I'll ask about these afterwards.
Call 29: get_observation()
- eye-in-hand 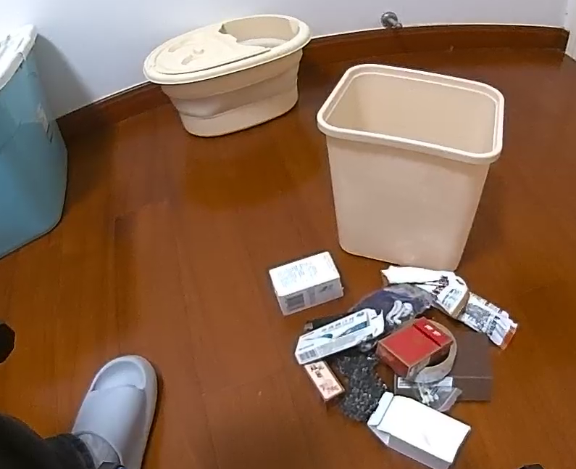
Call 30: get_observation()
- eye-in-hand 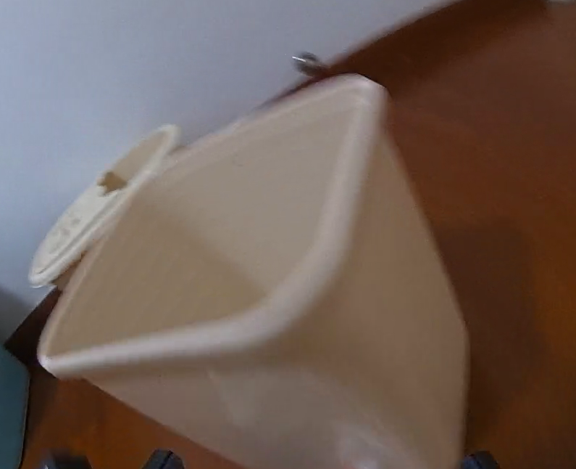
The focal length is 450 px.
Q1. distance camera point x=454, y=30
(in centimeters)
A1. Roughly 90.5 centimetres.

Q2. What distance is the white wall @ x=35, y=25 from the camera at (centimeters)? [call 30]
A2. Roughly 70.4 centimetres.

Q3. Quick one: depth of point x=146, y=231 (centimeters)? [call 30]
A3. Roughly 34.5 centimetres.

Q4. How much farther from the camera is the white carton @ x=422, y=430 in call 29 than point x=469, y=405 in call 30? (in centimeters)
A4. 13.4 centimetres.

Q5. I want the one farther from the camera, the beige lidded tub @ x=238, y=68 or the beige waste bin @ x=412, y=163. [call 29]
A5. The beige lidded tub.

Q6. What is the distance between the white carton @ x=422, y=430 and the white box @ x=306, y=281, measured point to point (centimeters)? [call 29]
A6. Roughly 25.9 centimetres.

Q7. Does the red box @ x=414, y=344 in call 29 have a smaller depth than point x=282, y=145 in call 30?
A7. Nope.

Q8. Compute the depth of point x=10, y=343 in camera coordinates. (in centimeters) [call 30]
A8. Roughly 92.9 centimetres.

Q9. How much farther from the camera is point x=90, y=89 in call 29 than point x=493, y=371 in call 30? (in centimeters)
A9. 76.4 centimetres.

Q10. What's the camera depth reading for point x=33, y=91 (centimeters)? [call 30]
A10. Roughly 75.8 centimetres.

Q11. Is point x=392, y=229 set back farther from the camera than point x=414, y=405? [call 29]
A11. Yep.

